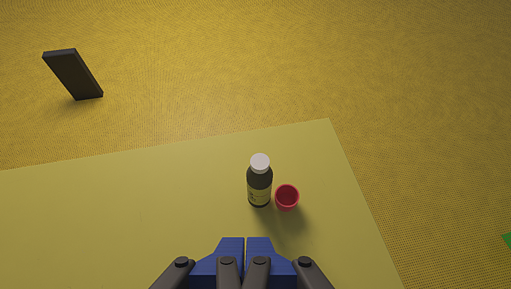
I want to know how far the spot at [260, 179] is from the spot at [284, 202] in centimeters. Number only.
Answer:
11.9
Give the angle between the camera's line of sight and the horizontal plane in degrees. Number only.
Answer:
57
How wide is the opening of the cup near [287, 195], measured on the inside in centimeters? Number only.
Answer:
4.0
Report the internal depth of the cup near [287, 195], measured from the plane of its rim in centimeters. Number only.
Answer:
3.0
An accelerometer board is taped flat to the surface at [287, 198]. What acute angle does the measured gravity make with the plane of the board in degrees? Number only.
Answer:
90
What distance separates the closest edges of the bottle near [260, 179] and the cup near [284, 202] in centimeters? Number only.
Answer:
0.7
